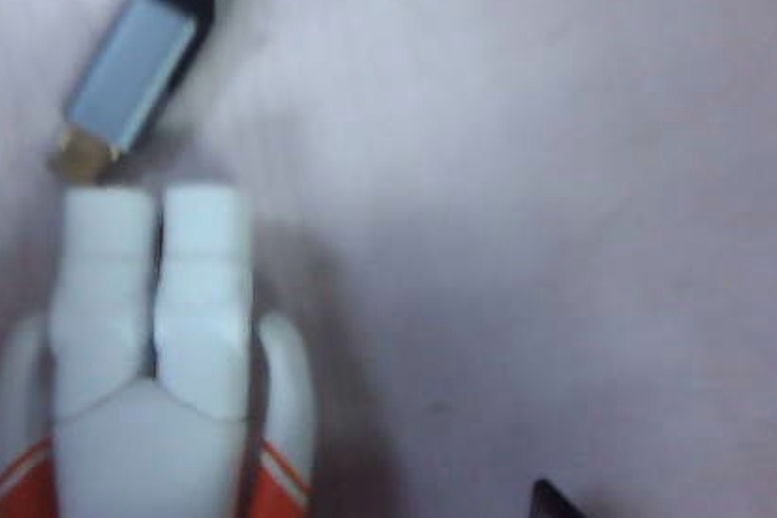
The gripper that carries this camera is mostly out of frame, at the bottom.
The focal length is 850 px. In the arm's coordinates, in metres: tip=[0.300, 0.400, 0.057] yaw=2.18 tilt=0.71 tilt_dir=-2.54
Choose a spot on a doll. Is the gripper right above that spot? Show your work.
Doll: at (151, 438)
Going straight down, the gripper lands at: (204, 494)
Offset right in the image ≈ -0.006 m
Offset up in the image ≈ 0.005 m
Image right, in the arm's axes = (cos(yaw), sin(yaw)) = (cos(2.18), sin(2.18)) = (-0.572, 0.820)
Image up, in the arm's axes = (-sin(yaw), cos(yaw)) = (-0.820, -0.572)
Move = offset right × image right + offset up × image up = -0.006 × (-0.572, 0.820) + 0.005 × (-0.820, -0.572) = (-0.001, -0.008) m
Goal = tip + move = (0.300, 0.400) + (-0.001, -0.008) = (0.299, 0.392) m
Distance to move = √((-0.001)² + (-0.008)²) = 0.008 m
Lined up (within 0.02 m)? 0.008 < 0.02, so yes
